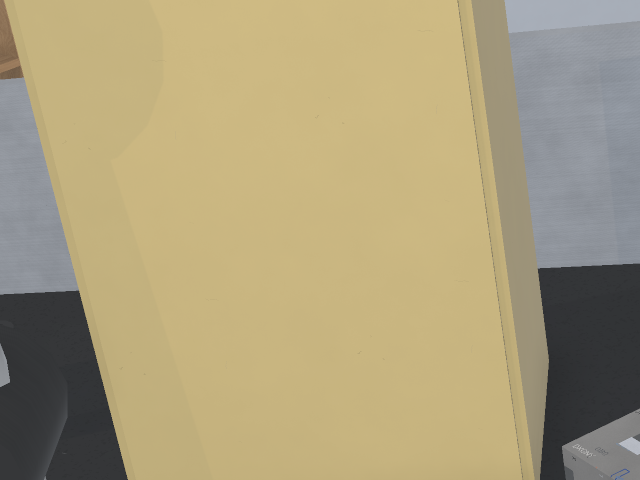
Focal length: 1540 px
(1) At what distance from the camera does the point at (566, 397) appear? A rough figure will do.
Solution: 110 cm
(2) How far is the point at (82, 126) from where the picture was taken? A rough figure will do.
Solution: 92 cm
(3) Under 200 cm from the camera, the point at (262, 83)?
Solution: yes
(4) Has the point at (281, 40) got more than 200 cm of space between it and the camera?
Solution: no
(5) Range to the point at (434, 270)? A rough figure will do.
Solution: 92 cm
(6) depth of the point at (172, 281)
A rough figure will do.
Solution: 95 cm
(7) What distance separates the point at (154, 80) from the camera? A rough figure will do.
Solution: 90 cm
